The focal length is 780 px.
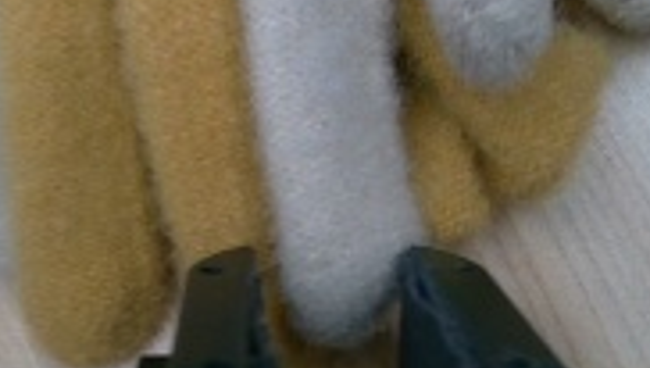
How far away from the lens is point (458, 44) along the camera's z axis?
0.354 feet

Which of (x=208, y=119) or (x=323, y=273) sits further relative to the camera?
(x=208, y=119)

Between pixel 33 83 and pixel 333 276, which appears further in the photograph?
pixel 33 83

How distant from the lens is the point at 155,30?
11.7 cm

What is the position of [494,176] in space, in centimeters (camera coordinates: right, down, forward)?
(2.4, -0.1, 11.6)

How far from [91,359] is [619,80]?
0.297 feet

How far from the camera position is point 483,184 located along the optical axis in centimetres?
11.8

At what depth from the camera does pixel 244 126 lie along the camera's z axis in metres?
0.12

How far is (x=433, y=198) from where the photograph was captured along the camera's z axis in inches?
4.57

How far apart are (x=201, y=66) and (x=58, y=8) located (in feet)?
0.08

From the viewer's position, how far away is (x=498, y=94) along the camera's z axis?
0.11m

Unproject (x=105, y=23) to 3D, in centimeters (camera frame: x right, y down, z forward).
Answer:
(-3.4, -2.5, 12.1)

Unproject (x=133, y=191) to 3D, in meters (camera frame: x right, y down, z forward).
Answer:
(-0.030, 0.001, 0.119)

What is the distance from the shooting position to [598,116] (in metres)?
0.12

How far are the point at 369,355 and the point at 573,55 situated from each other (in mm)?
53

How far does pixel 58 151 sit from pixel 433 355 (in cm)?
6.7

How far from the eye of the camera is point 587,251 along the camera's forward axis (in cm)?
11.6

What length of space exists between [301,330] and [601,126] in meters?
0.05

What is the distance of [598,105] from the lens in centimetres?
11.8

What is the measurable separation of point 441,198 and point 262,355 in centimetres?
4.7

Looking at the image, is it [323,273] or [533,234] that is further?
[533,234]
